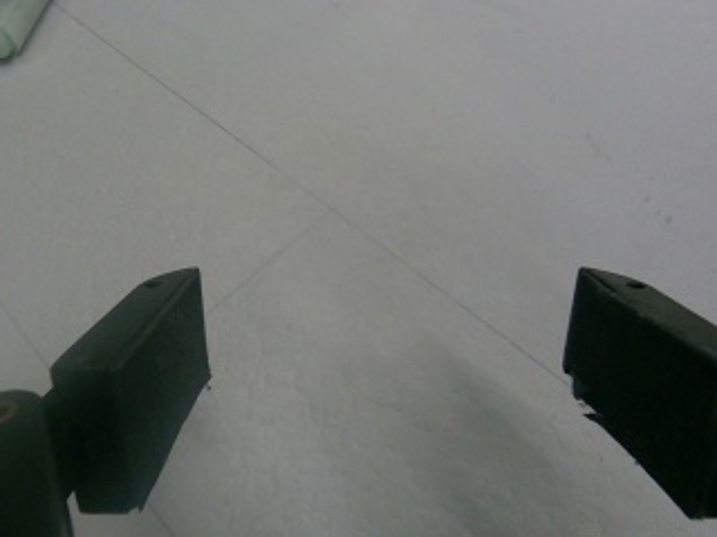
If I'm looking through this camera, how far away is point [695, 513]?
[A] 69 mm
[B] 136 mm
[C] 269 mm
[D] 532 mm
[A] 69 mm
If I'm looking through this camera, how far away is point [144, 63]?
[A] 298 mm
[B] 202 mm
[B] 202 mm
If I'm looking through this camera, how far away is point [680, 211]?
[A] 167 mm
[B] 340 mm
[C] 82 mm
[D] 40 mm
[A] 167 mm
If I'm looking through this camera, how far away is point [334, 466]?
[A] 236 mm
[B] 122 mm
[B] 122 mm
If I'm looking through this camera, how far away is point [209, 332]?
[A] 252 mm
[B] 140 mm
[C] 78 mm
[B] 140 mm
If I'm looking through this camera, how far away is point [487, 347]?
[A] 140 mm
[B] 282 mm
[A] 140 mm
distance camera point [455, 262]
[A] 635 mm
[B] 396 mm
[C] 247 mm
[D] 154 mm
[D] 154 mm
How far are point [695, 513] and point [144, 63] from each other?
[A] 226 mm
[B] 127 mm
[A] 226 mm
